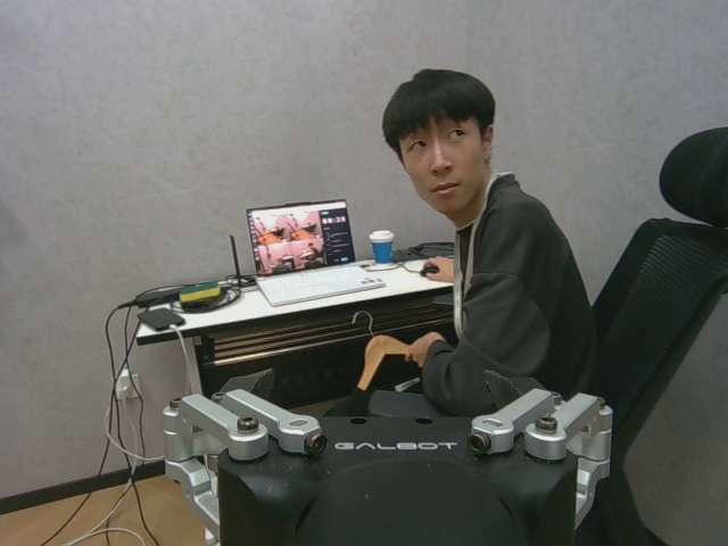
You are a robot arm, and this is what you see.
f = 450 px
(1) Of the spot at (x=49, y=382) and the black cloth @ (x=393, y=400), which is a longer way from the camera?
Solution: The spot at (x=49, y=382).
